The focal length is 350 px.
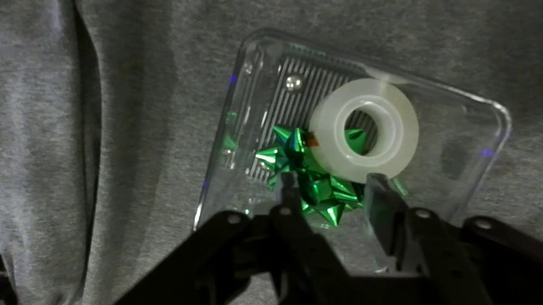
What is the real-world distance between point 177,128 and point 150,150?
0.080 feet

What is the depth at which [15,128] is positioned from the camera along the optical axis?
0.199 meters

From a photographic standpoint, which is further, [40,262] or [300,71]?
[40,262]

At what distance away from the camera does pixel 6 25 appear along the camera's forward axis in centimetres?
17.7

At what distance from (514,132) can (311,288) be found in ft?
0.619

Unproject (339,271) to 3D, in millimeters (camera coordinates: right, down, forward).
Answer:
(17, 30, 87)

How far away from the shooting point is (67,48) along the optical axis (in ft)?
0.577

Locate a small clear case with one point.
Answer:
[471, 97]

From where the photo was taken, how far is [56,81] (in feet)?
0.601

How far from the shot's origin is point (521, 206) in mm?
219

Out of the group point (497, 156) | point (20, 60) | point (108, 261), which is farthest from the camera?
point (108, 261)

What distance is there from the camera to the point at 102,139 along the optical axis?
198 millimetres

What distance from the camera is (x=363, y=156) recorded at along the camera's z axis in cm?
19.4

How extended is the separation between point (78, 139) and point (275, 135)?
111 millimetres

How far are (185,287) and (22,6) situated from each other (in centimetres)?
17.0

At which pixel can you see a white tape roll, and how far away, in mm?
[398, 139], 182 mm

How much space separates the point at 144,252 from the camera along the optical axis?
0.250m

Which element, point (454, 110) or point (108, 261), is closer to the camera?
point (454, 110)

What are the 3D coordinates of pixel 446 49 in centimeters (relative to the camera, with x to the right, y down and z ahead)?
(9.6, -5.7, 19.1)
